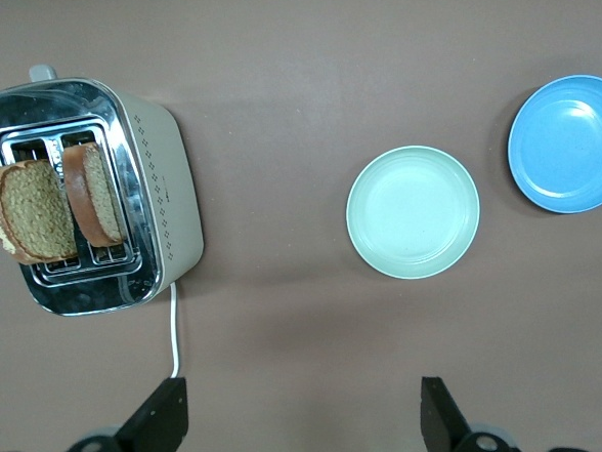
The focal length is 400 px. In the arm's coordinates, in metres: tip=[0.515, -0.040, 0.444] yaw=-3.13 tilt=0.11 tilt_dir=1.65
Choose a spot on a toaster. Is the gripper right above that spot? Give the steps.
Toaster: at (48, 115)
Where the gripper would land: (322, 218)
Gap right in the image ≈ -0.271 m
Gap up in the image ≈ 0.139 m
Image right, in the arm's axes = (cos(yaw), sin(yaw)) = (cos(-3.13), sin(-3.13)) = (-1.000, -0.012)
Image up, in the arm's axes = (-sin(yaw), cos(yaw)) = (0.012, -1.000)
Move = gap right · image right + gap up · image up = -0.271 · (-1.000, -0.012) + 0.139 · (0.012, -1.000) = (0.273, -0.136) m
Target = tip + move = (0.515, -0.040) + (0.273, -0.136) = (0.788, -0.176) m
Distance to move = √(0.273² + (-0.136)²) = 0.305 m
Lined up (within 0.02 m)? 0.305 ≥ 0.02, so no
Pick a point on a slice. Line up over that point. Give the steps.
Slice: at (37, 231)
Where the gripper would land: (322, 218)
Gap right in the image ≈ -0.286 m
Gap up in the image ≈ 0.024 m (measured parallel to the ground, though from here the point appears below the landing spot)
Image right, in the arm's axes = (cos(yaw), sin(yaw)) = (cos(-3.13), sin(-3.13)) = (-1.000, -0.012)
Image up, in the arm's axes = (-sin(yaw), cos(yaw)) = (0.012, -1.000)
Move = gap right · image right + gap up · image up = -0.286 · (-1.000, -0.012) + 0.024 · (0.012, -1.000) = (0.286, -0.021) m
Target = tip + move = (0.515, -0.040) + (0.286, -0.021) = (0.801, -0.061) m
Distance to move = √(0.286² + (-0.021)²) = 0.287 m
Already lined up (within 0.02 m)? 0.287 ≥ 0.02, so no
